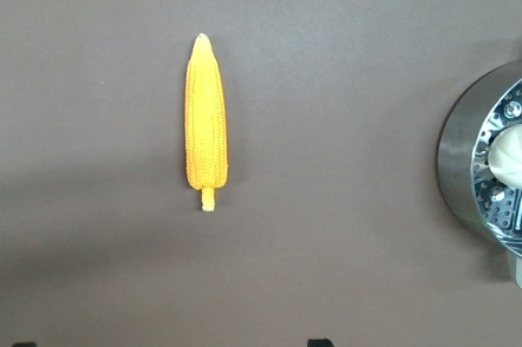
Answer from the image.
Edge to edge, the corn near (x=206, y=137) spans 4 cm.
Relative to the camera, the corn near (x=206, y=137) sits at a depth of 53 cm.
The true length of the corn near (x=206, y=137), not its pixel size, is 21 cm.
